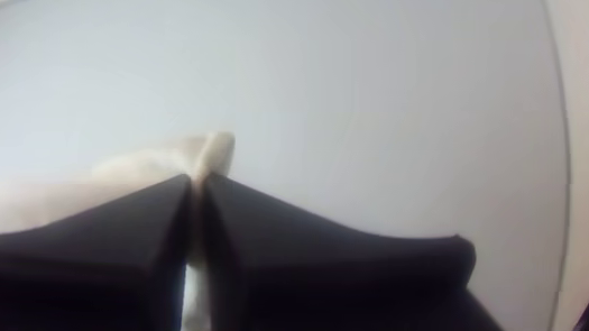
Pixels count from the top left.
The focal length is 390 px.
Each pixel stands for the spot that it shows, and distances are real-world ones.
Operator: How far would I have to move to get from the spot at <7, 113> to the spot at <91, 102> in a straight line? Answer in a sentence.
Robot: The spot at <7, 113> and the spot at <91, 102> sit about 390 mm from each other.
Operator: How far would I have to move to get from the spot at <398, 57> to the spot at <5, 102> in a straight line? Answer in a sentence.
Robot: The spot at <398, 57> and the spot at <5, 102> sit about 1213 mm from each other.
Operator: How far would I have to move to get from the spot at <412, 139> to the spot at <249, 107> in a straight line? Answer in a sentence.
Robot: The spot at <412, 139> and the spot at <249, 107> sit about 373 mm from each other.
